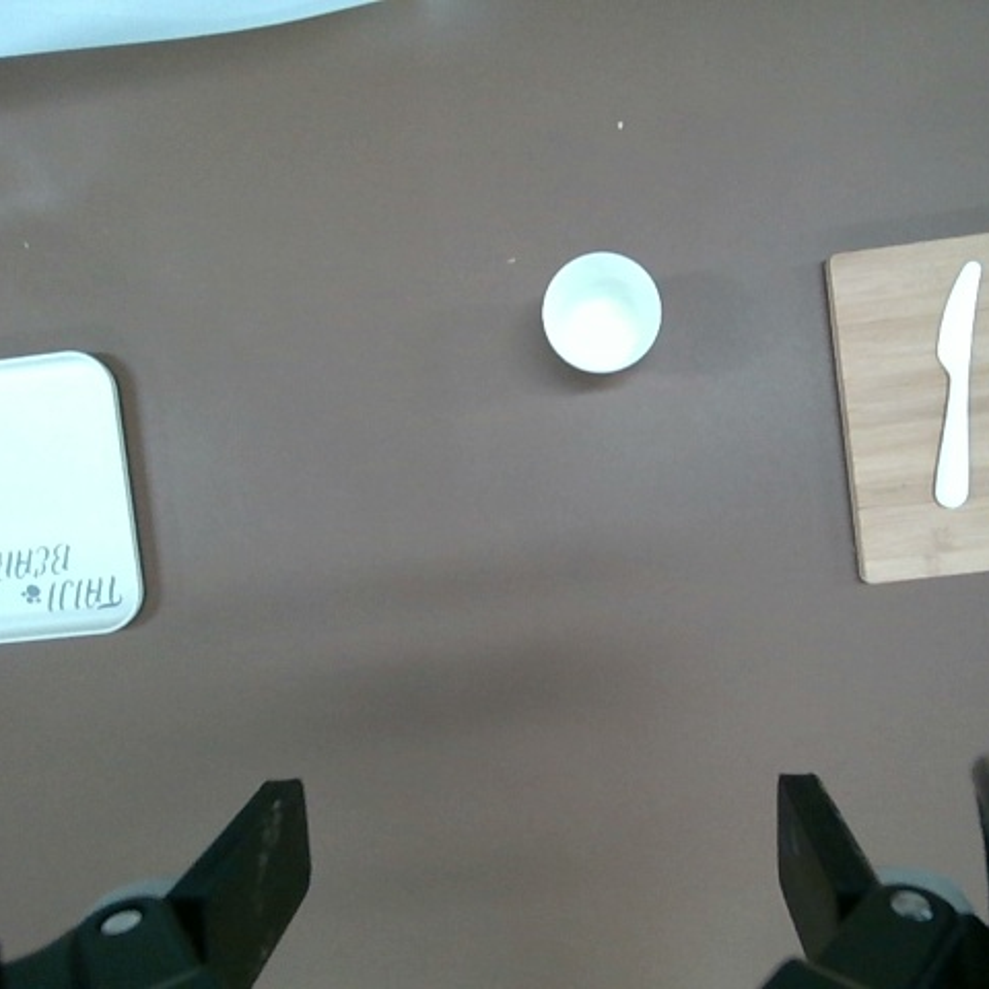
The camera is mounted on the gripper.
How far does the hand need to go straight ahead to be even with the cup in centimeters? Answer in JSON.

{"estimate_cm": 41.4}

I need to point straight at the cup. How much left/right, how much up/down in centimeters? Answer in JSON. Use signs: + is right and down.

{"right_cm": 1.9, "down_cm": -14.8}

